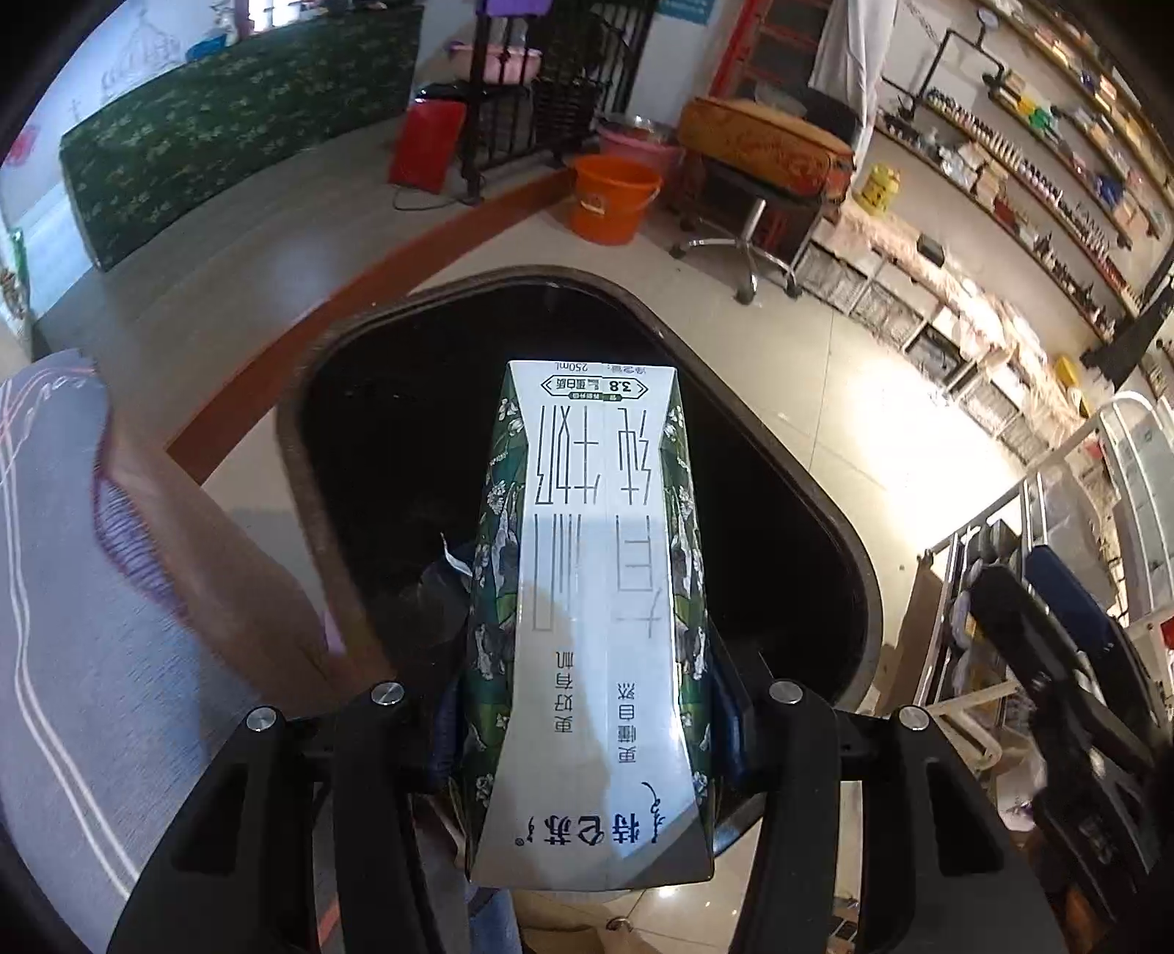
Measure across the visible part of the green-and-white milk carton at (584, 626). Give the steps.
Physical size ≈ 4.6 cm
Endpoints: (469, 623), (710, 631)
Apparent size = √((710 - 469)² + (631 - 623)²) = 241 px
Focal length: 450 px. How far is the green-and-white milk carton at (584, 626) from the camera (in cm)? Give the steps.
Depth = focal length × physical size / apparent size = 450 × 4.6 / 241 = 8.6 cm
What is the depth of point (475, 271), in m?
1.151
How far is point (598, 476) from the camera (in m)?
0.095
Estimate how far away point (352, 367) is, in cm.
21.7
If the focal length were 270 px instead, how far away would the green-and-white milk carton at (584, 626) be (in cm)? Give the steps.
Depth = focal length × physical size / apparent size = 270 × 4.6 / 241 = 5.2 cm
